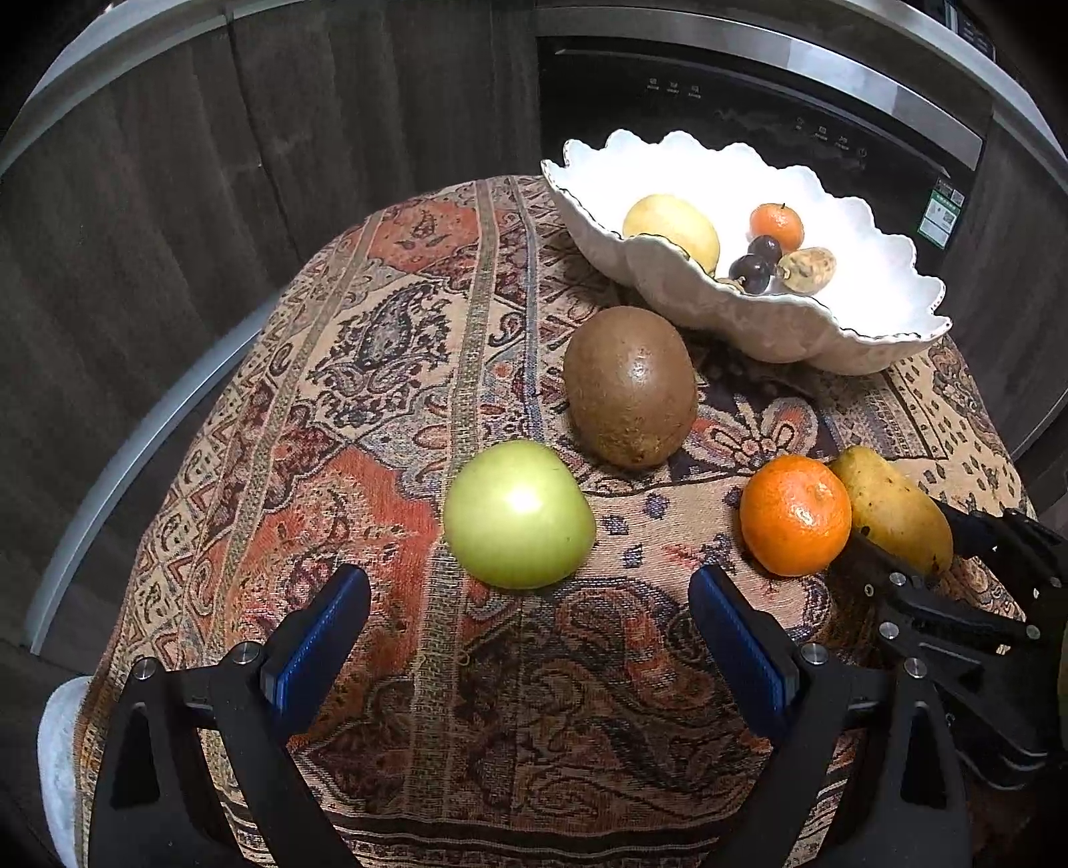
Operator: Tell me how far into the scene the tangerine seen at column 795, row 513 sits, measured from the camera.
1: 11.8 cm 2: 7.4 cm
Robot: 1: 11.8 cm
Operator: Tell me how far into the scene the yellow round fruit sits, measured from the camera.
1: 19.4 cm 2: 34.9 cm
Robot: 1: 19.4 cm
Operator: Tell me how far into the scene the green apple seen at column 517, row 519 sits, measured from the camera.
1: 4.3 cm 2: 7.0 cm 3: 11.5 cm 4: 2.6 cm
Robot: 3: 11.5 cm
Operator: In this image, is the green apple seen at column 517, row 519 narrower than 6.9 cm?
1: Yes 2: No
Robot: 1: Yes
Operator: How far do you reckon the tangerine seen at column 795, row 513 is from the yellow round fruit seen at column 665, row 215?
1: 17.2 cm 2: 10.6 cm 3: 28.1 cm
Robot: 1: 17.2 cm
